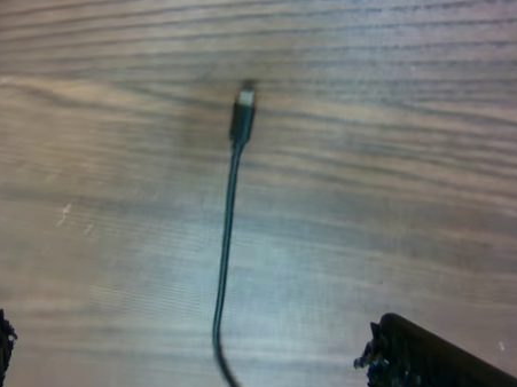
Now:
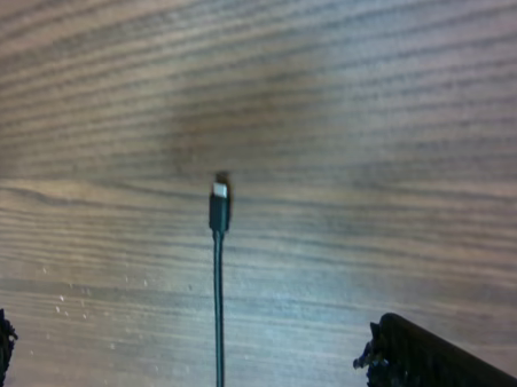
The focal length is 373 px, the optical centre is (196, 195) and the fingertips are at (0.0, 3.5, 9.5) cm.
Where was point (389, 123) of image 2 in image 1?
[425, 37]
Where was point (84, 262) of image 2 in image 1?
[92, 172]
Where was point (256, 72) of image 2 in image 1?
out of view
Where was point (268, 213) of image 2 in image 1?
[290, 128]
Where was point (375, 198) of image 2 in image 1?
[399, 118]
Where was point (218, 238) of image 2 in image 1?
[237, 151]
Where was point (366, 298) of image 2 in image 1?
[375, 221]
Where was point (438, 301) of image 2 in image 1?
[444, 228]
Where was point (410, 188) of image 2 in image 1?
[435, 109]
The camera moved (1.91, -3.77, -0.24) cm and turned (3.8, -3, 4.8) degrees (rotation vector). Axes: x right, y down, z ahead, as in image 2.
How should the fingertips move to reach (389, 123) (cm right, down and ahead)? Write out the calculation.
Same point in image 1: (425, 37)
Lens distortion: small
With the camera's turn undone = (425, 37) rotated by (-3.8, 3, -4.8) degrees = (433, 41)
Parallax in y = 41 − 123 = -82 px
Pixels from centre = 41 − 195 = -154 px
Depth = (focal length × move down − pixels from centre × move ahead) ÷ parallax = (373 × (-3.77) − (-154) × (-0.24)) ÷ (-82) = (-1406.21 − 36.96) ÷ (-82) = -1443.17 ÷ (-82) = 17.6 cm
Right of the camera = (x − centre x) × depth ÷ focal length = (389 − 196) × 17.6 ÷ 373 = 9.1 cm
Down from the camera = (y − centre y) × depth ÷ focal length = (123 − 195) × 17.6 ÷ 373 = -3.4 cm
From the fingertips = (right, down, depth) − fingertips = (9.1, -3.4, 17.6) − (0.0, 3.5, 9.5) = (9.1, -6.9, 8.1) cm
Between the fingers? no
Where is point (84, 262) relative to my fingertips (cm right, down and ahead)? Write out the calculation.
Same point in image 1: (92, 172)
Lens distortion: small
With the camera's turn undone = (92, 172) rotated by (-3.8, 3, -4.8) degrees = (112, 205)
Parallax in y = 205 − 262 = -57 px
Pixels from centre = 205 − 195 = 10 px
Depth = (focal length × move down − pixels from centre × move ahead) ÷ parallax = (373 × (-3.77) − 10 × (-0.24)) ÷ (-57) = (-1406.21 − (-2.4)) ÷ (-57) = -1403.81 ÷ (-57) = 24.6 cm
Right of the camera = (x − centre x) × depth ÷ focal length = (84 − 196) × 24.6 ÷ 373 = -7.4 cm
Down from the camera = (y − centre y) × depth ÷ focal length = (262 − 195) × 24.6 ÷ 373 = 4.4 cm
From the fingertips = (right, down, depth) − fingertips = (-7.4, 4.4, 24.6) − (0.0, 3.5, 9.5) = (-7.4, 0.9, 15.1) cm
Between the fingers? no
